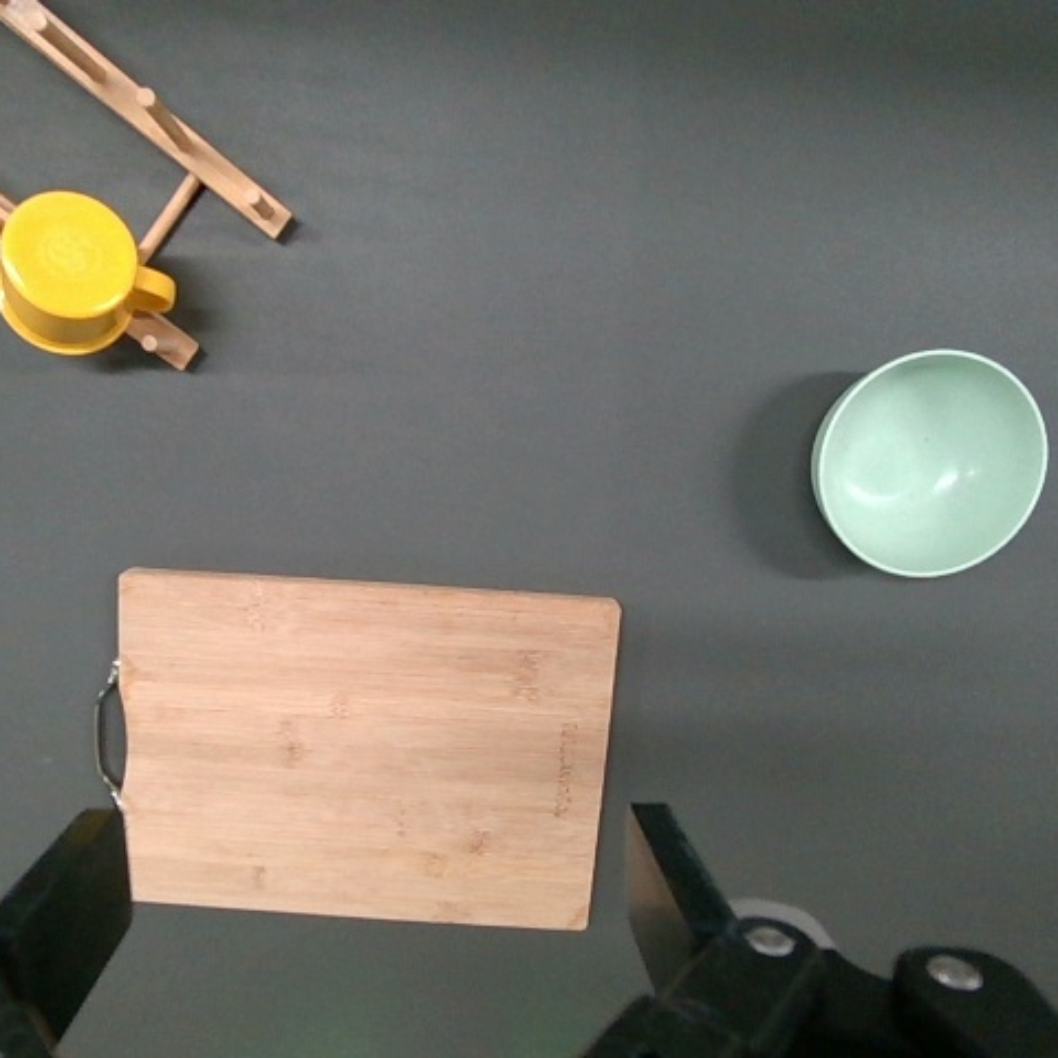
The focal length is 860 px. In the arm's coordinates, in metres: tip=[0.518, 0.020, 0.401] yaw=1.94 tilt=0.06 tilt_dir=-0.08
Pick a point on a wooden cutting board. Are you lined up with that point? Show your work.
Wooden cutting board: at (366, 750)
Where the gripper would land: (435, 545)
Error right in the image ≈ -0.048 m
Error up in the image ≈ -0.138 m
Image right, in the arm's axes = (cos(yaw), sin(yaw)) = (cos(1.94), sin(1.94)) = (-0.361, 0.933)
Image up, in the arm's axes = (-sin(yaw), cos(yaw)) = (-0.933, -0.361)
Move = error right × image right + error up × image up = -0.048 × (-0.361, 0.933) + (-0.138) × (-0.933, -0.361) = (0.146, 0.005) m
Goal = tip + move = (0.518, 0.020) + (0.146, 0.005) = (0.664, 0.025) m
Distance to move = √(0.146² + 0.005²) = 0.146 m
Lined up (within 0.02 m)? 0.146 ≥ 0.02, so no
